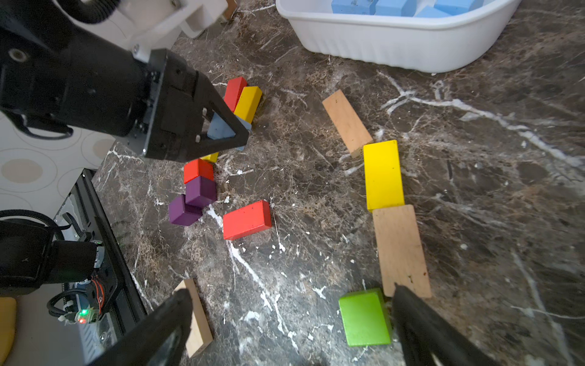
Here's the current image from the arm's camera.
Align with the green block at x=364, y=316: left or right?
The lateral correction needed for the green block at x=364, y=316 is to the right.
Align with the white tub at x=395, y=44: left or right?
The lateral correction needed for the white tub at x=395, y=44 is to the right.
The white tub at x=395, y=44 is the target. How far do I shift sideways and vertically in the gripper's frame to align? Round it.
To center the white tub at x=395, y=44 on the tool axis, the gripper moves 4 inches to the right and 4 inches up.
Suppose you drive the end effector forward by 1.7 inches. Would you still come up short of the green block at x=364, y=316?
Nope
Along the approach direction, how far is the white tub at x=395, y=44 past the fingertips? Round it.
The axial distance from the jaws to the white tub at x=395, y=44 is 6 inches.
